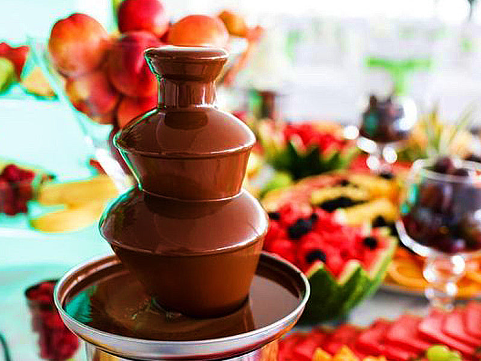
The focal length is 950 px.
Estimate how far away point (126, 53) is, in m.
1.028
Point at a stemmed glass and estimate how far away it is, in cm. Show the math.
Position in the image: (385, 130)
Edges: (370, 169), (400, 97)
Size in the image = sqrt((400 - 370)**2 + (169 - 97)**2) = 78 px
Real size ~ 14.8 cm
Depth = focal length * real size / size in the image = 950 * 14.8 / 78 = 180.3 cm
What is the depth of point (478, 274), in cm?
130.2
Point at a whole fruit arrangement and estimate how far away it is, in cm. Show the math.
Position in the image: (122, 59)
Edges: (62, 83), (234, 14)
Size in the image = sqrt((234 - 62)**2 + (83 - 14)**2) = 185 px
Real size ~ 20.7 cm
Depth = focal length * real size / size in the image = 950 * 20.7 / 185 = 106.3 cm
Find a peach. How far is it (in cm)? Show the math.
Position in the image: (132, 64)
Edges: (131, 32), (133, 96)
Size in the image = sqrt((133 - 131)**2 + (96 - 32)**2) = 64 px
Real size ~ 7.0 cm
Depth = focal length * real size / size in the image = 950 * 7.0 / 64 = 103.9 cm
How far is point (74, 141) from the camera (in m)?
1.454
